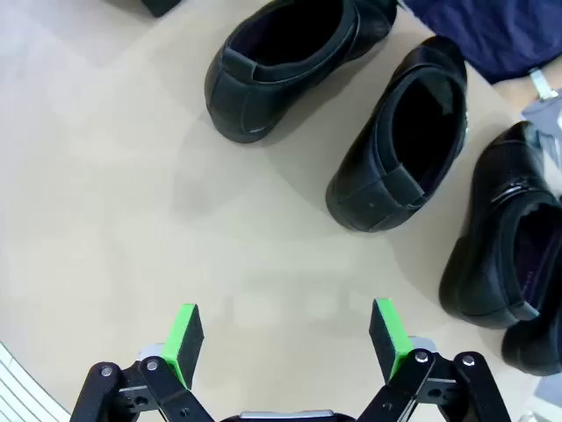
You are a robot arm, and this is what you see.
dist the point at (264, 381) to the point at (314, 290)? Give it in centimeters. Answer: Straight line: 8.9cm.
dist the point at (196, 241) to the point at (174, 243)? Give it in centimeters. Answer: Straight line: 1.9cm.
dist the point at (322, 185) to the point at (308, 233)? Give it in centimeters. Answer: Straight line: 4.5cm.
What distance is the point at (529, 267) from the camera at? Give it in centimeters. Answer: 22.1cm or so.
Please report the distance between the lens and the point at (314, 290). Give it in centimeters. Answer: I'd estimate 26.5cm.
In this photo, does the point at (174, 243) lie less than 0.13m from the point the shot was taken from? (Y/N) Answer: N
